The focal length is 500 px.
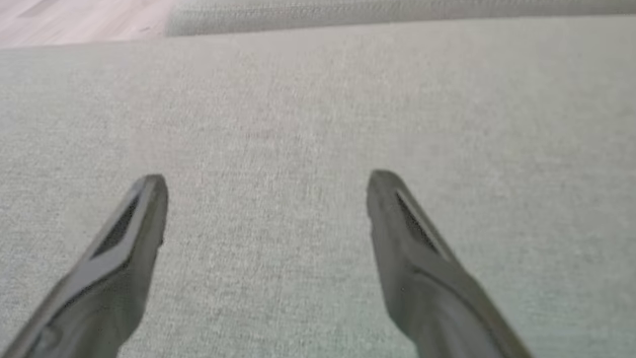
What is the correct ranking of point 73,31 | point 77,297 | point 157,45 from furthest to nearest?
point 73,31
point 157,45
point 77,297

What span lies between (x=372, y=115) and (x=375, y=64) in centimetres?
6.6

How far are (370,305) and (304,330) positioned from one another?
2.5cm

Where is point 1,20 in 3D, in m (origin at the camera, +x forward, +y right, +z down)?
(1.639, -1.135, -0.567)

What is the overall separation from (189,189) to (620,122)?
0.681 ft

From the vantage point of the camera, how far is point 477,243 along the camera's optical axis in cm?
19.7

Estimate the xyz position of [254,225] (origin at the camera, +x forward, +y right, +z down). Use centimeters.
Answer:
(20.9, -2.7, 1.9)

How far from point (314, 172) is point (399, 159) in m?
0.04

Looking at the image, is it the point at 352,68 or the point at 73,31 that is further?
the point at 73,31

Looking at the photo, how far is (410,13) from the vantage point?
0.54 metres

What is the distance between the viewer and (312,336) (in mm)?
171

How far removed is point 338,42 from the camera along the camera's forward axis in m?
0.36

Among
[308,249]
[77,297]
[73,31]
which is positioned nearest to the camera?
[77,297]

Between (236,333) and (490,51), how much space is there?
24.4 centimetres

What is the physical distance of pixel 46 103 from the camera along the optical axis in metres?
0.31

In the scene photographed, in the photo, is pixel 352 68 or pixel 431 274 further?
pixel 352 68

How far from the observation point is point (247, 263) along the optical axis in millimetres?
194

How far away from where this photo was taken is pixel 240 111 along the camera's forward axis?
0.914ft

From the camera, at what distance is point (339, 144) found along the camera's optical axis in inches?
9.73

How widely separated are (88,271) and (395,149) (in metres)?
0.18

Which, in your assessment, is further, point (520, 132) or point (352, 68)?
point (352, 68)

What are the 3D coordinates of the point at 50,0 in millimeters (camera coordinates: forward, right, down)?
(1756, -1017, -678)

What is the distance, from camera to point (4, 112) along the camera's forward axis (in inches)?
11.93
